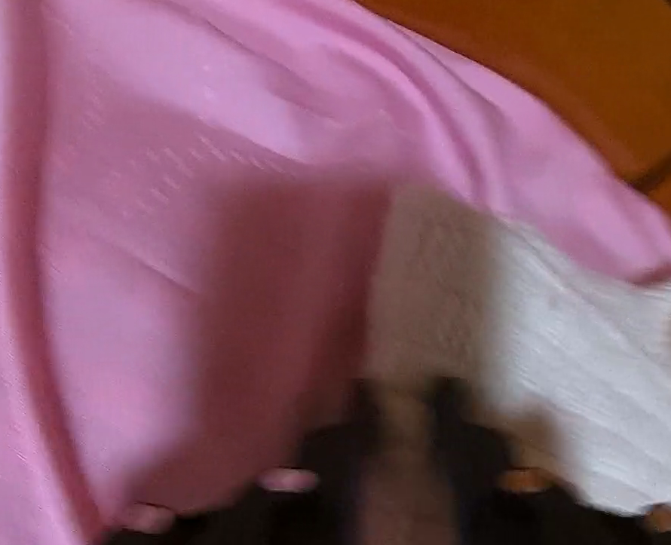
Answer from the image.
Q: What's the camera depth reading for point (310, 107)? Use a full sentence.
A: Relative to the camera, point (310, 107) sits at a depth of 189 mm.
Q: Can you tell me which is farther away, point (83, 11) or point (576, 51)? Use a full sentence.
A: In terms of distance to the camera, between point (83, 11) and point (576, 51) the larger belongs to point (576, 51).
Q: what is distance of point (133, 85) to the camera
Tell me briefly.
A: In camera coordinates, point (133, 85) has a depth of 161 mm.
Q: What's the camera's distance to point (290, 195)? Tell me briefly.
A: The distance from the camera to point (290, 195) is 167 mm.
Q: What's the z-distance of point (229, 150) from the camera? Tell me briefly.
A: The distance between the lens and point (229, 150) is 166 mm.
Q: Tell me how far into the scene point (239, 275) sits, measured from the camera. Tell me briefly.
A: Point (239, 275) appears at a camera distance of 146 mm.
